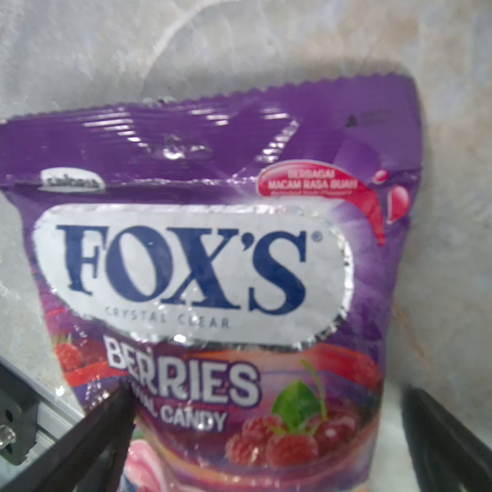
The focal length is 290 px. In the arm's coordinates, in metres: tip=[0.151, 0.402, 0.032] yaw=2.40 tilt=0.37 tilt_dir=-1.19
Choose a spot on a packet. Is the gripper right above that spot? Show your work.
Packet: at (215, 219)
Where the gripper would land: (266, 405)
Error right in the picture ~ -0.013 m
Error up in the picture ~ 0.059 m
Picture right, in the arm's axes = (cos(yaw), sin(yaw)) = (cos(2.40), sin(2.40)) = (-0.737, 0.675)
Picture up, in the arm's axes = (-sin(yaw), cos(yaw)) = (-0.675, -0.737)
Move = error right * picture right + error up * picture up = -0.013 * (-0.737, 0.675) + 0.059 * (-0.675, -0.737) = (-0.030, -0.052) m
New position = tip + move = (0.151, 0.402) + (-0.030, -0.052) = (0.121, 0.350) m
Distance to move = sqrt((-0.030)**2 + (-0.052)**2) = 0.060 m
Lined up (within 0.02 m)? 0.060 >= 0.02, so no
